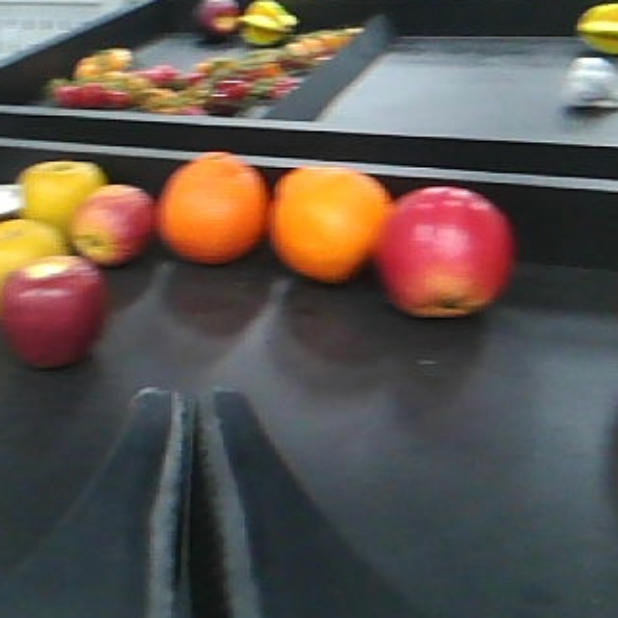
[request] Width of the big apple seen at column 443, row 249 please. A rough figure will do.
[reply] 99 millimeters
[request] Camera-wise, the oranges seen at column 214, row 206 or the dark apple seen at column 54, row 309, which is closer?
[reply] The dark apple
